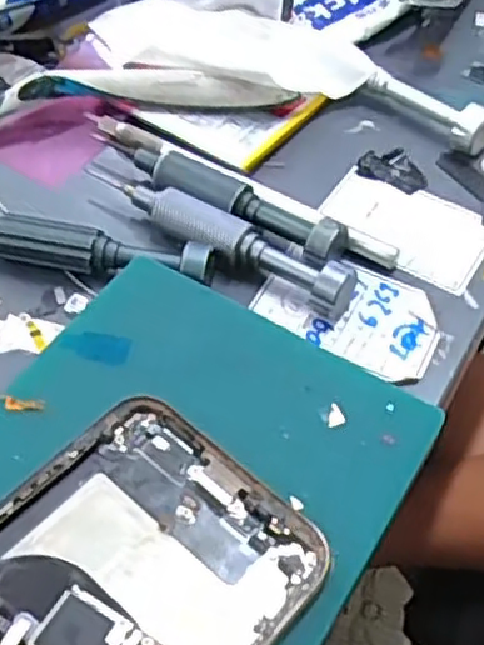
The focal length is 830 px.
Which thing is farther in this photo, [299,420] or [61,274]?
[61,274]

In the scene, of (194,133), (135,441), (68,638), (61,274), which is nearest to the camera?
(68,638)

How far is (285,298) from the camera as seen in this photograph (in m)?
0.276

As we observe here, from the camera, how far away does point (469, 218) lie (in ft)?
0.989

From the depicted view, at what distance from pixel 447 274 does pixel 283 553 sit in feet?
0.406

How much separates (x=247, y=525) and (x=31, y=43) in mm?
235

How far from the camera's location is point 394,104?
334mm

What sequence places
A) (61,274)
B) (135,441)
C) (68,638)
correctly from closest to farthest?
(68,638) < (135,441) < (61,274)

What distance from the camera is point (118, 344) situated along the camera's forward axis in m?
0.244

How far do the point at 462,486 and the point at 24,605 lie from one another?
0.350m

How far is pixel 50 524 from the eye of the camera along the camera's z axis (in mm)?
206

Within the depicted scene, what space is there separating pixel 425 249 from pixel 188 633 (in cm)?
15.7

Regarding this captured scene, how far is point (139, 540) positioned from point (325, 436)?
2.22 inches

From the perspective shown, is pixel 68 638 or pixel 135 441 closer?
pixel 68 638

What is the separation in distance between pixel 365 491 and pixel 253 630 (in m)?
0.046

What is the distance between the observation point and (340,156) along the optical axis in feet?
1.060

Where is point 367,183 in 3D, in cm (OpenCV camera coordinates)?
(4.7, -5.3, 31.0)

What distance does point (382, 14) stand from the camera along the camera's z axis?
364mm

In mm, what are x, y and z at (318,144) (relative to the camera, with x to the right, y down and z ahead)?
(30, -71, 327)

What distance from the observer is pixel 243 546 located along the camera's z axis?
205mm

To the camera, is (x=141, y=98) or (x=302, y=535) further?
(x=141, y=98)

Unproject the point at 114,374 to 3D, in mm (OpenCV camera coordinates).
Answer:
(-36, 15, 237)

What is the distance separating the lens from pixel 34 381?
0.765 feet
